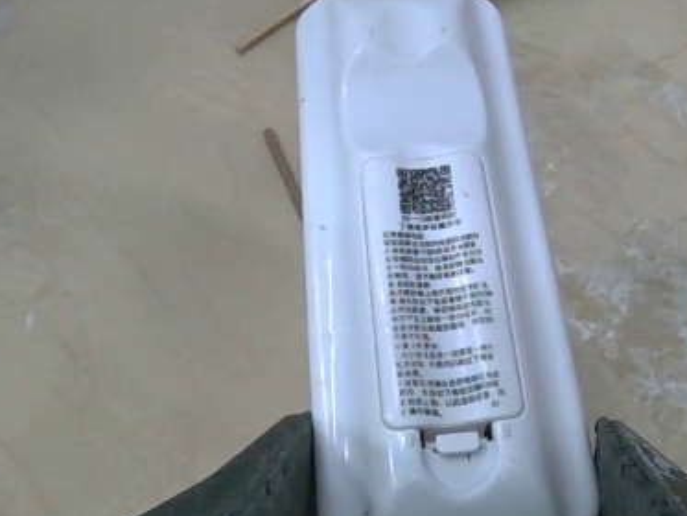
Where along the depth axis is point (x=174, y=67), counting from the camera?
0.39m
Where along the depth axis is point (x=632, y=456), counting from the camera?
0.11m
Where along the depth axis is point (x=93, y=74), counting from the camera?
0.41m
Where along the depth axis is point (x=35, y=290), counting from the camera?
0.37m
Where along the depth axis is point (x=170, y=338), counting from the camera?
0.34m
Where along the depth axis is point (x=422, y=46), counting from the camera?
0.17m
